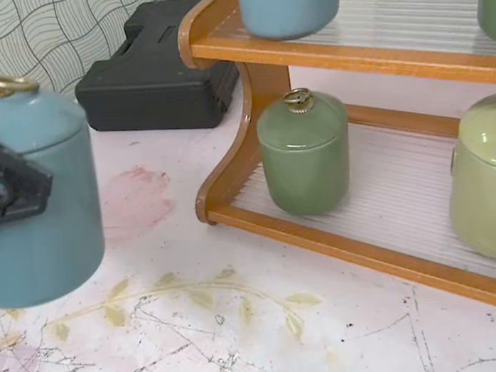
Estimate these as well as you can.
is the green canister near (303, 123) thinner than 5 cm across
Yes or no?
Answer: No.
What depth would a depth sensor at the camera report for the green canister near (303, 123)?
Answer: 37.8 cm.
